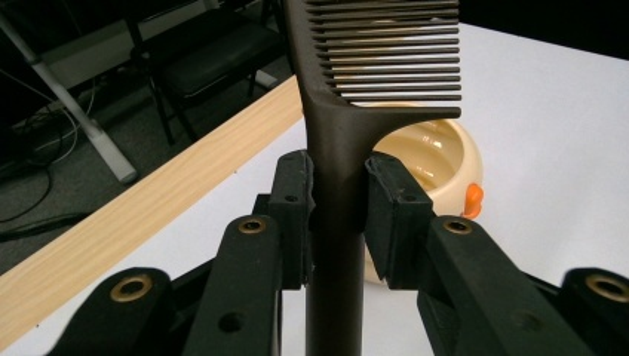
From where the picture was taken, the cup seen at (438, 159) is about 22.9 cm away.
From where the picture was taken, the point at (325, 328) is about 10.3 cm away.
From where the picture was taken, the point at (140, 140) is about 142.6 cm away.
From where the picture was taken, the point at (330, 171) is about 9.8 cm away.
From where the picture was taken, the point at (509, 217) is about 26.2 cm away.
